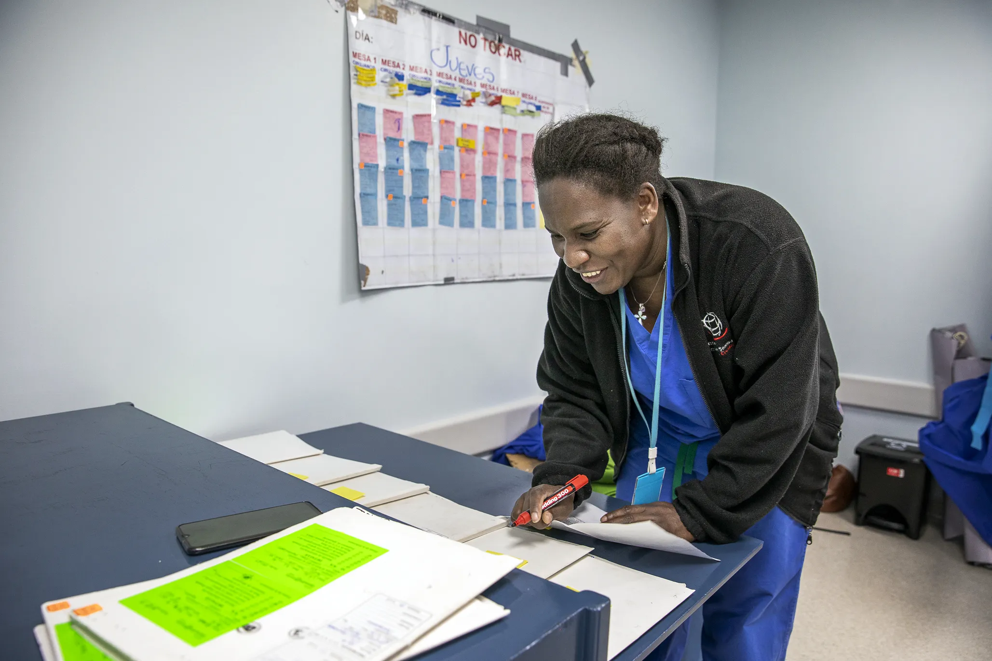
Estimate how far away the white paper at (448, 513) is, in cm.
122.9
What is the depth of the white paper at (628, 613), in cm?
98.5
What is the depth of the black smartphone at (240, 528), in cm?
78.0
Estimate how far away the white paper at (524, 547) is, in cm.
111.6
